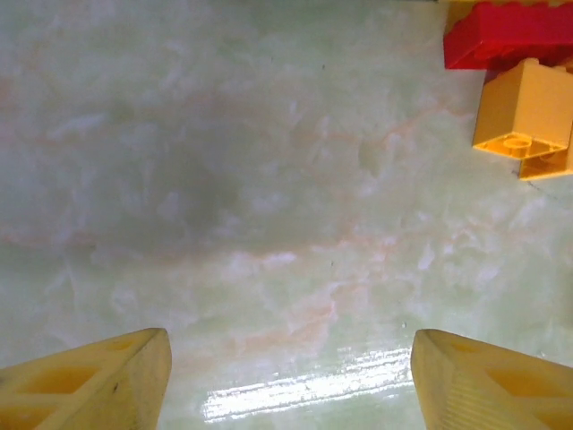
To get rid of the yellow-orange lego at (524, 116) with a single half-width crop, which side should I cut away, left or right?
right

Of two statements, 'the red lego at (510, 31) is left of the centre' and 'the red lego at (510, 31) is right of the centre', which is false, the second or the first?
the first

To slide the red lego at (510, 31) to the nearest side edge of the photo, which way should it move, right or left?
right

